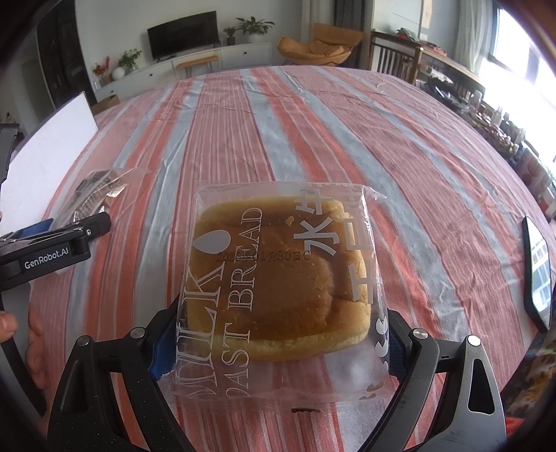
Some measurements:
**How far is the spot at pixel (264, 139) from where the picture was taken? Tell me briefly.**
About 0.208 meters.

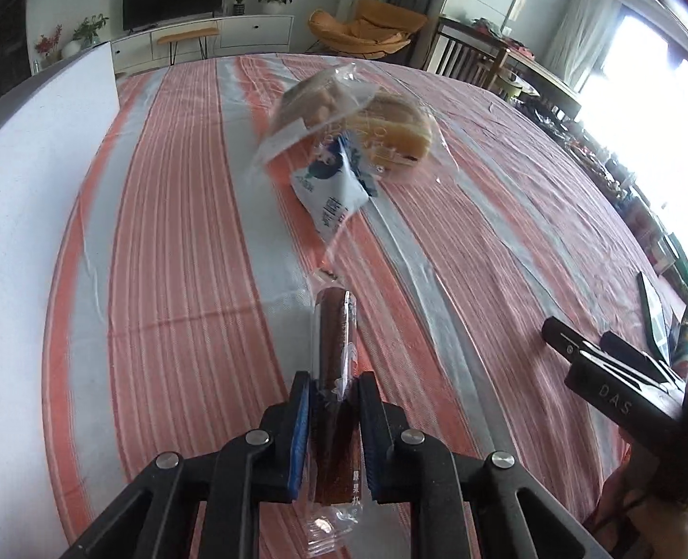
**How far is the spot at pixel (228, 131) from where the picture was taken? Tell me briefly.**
About 0.223 meters.

